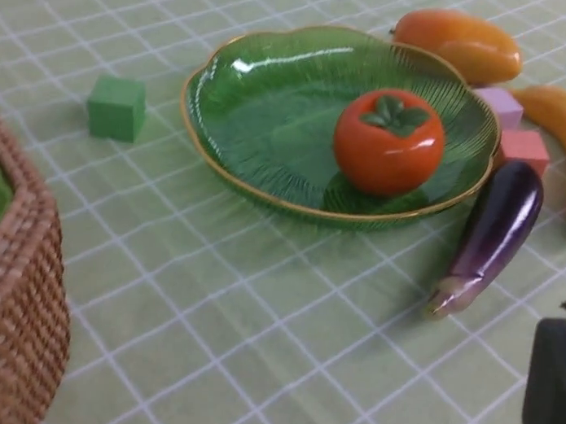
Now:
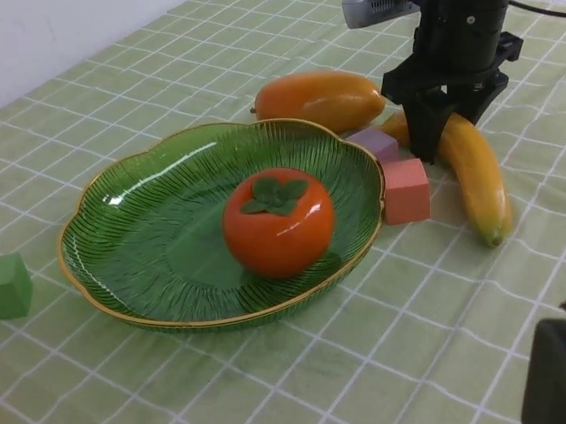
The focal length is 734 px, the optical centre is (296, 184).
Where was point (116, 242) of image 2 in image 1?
[230, 107]
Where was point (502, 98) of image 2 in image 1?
out of view
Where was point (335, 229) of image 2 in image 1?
[436, 169]
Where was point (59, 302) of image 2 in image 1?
[164, 142]
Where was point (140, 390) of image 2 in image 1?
[216, 244]
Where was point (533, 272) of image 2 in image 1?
out of view
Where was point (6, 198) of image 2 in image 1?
[140, 31]
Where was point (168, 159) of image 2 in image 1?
[300, 49]
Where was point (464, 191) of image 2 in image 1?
out of view
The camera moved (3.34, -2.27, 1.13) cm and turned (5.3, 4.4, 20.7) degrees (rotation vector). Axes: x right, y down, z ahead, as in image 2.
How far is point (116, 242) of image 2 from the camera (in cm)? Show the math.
In image 1: (230, 107)
Lens distortion: small
With the camera's turn undone = (230, 107) rotated by (-5.3, -4.4, -20.7) degrees = (163, 212)
Shift in x = 163 - 116 = 47 px
Pixels from centre = 163 - 296 = -133 px
Depth = (focal length * move right - pixels from centre * move ahead) / shift = (734 * 3.34 - (-133) * 1.13) / 47 = (2451.56 - (-150.29)) / 47 = 2601.85 / 47 = 55.4 cm
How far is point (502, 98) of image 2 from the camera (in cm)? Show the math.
In image 1: out of view, so can't triangulate
Depth ~ 68.8 cm
